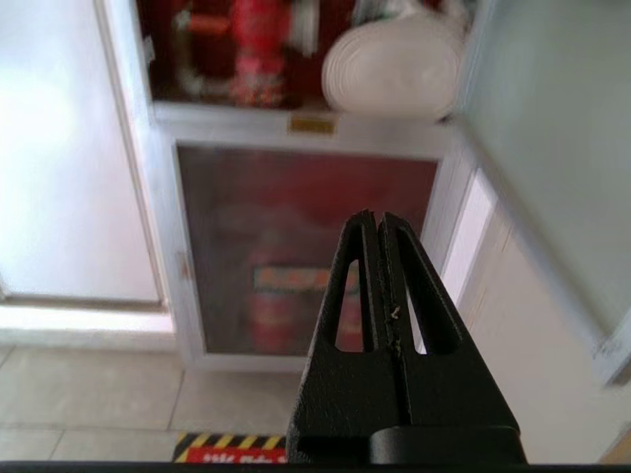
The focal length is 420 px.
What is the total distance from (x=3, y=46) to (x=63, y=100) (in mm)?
151

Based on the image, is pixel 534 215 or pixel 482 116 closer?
pixel 534 215

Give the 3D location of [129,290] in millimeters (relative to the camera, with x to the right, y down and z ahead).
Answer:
(-608, 176, 1433)

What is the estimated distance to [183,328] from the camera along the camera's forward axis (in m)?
1.211

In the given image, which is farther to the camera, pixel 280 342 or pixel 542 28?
pixel 280 342

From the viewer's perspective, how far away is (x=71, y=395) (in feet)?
4.609

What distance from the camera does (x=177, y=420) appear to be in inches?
53.28

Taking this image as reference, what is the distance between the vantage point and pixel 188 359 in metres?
1.289

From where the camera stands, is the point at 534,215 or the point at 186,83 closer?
the point at 534,215

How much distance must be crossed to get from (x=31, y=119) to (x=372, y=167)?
861mm

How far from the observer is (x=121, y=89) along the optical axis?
1.043m

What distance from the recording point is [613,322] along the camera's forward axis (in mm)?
374

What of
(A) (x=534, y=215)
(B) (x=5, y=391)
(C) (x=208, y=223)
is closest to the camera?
(A) (x=534, y=215)

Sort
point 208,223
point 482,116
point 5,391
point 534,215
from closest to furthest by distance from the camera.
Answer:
1. point 534,215
2. point 482,116
3. point 208,223
4. point 5,391

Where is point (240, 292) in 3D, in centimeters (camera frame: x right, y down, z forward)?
(-19.5, 14.8, 113.4)

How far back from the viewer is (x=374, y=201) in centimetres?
95.7

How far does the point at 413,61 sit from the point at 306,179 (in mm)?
321

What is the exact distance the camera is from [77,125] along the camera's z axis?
1105 mm

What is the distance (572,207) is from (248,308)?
880mm

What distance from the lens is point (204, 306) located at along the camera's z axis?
116.5cm

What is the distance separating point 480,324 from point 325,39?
0.674 meters

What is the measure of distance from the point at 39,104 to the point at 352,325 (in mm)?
970

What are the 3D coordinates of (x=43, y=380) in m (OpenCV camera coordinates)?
(-0.889, 0.473, 1.438)
